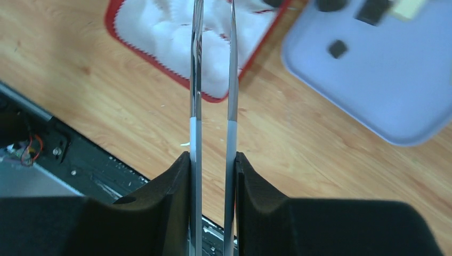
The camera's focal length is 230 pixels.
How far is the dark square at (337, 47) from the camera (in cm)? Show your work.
True span ≈ 1.9 cm
Opposite edges: (331, 54), (343, 43)
Apparent span = sqrt((343 - 331)^2 + (54 - 43)^2) = 16 px
Depth = focal length * true span / apparent span = 230 * 1.9 / 16 = 27.3 cm
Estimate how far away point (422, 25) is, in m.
0.26
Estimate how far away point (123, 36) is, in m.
0.30
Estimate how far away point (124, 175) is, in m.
0.43
